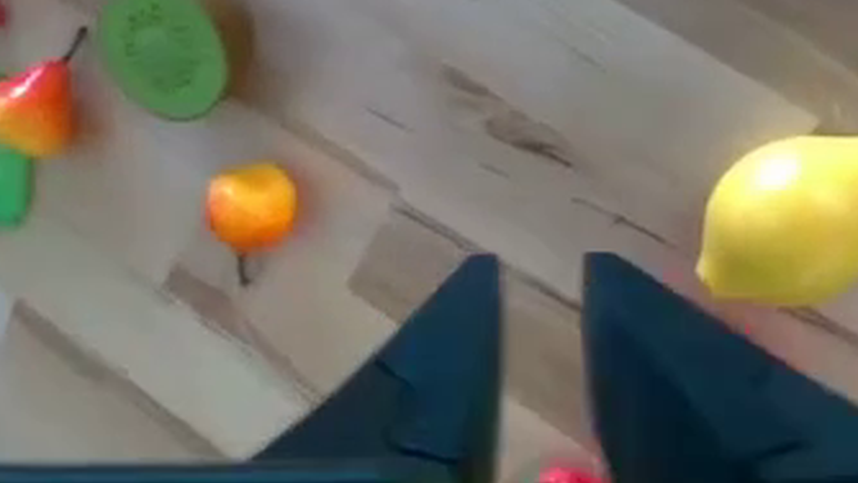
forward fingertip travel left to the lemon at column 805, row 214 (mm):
94
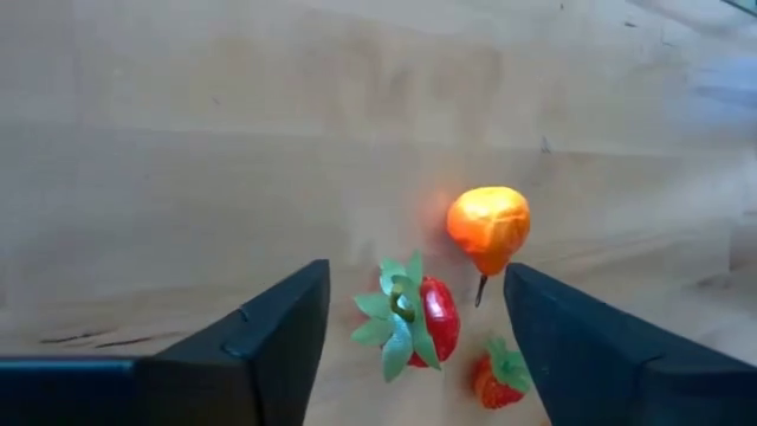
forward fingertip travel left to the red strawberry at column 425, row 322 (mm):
17
